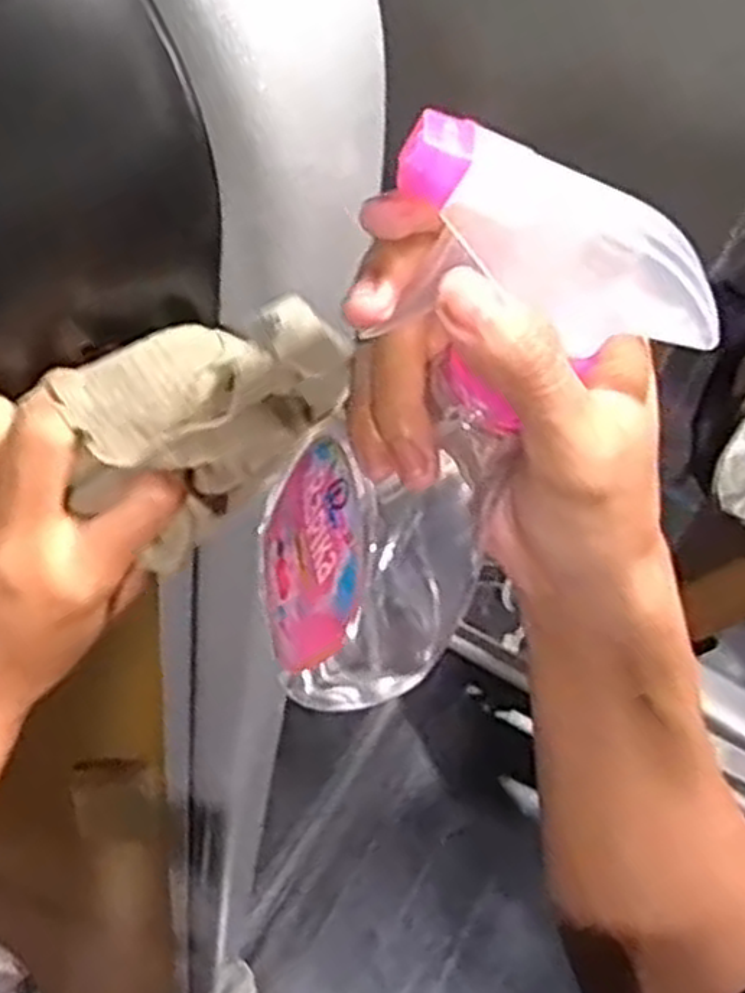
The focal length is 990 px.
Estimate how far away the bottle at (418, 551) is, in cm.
27.5
